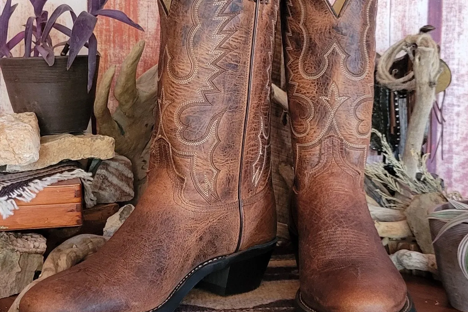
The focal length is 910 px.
<question>What's the camera's distance to the ribbed clay pot @ <51, 92>, in mm? Reply in plain English.</question>
<answer>Estimated at 873 mm.</answer>
<question>Compute the depth of the dried foliage sprig in camera coordinates. Give it in mm. Reply in plain English.</question>
<answer>The camera is 968 mm from the dried foliage sprig.</answer>
<question>Tell me the distance from the camera to the pair of cowboy boots. Give it in mm. Reply in plain English.</question>
<answer>Its depth is about 785 mm.</answer>
<question>Compared with point <338, 216>, is the twisted driftwood piece @ <129, 112> closer to the camera? Write 1 for yes and 0 for no.</question>
<answer>0</answer>
<question>In this picture, how far from the camera is point <457, 9>, in mm? Reply in plain English.</question>
<answer>1092 mm.</answer>
<question>what's the real distance the pair of cowboy boots @ <235, 151> to the twisted driftwood piece @ <129, 112>
Give it in mm. Reply in plain English.</question>
<answer>The distance is about 228 mm.</answer>
<question>What is the distance between the camera and point <222, 78>, in mm? Reply in plain English.</question>
<answer>That's 766 mm.</answer>
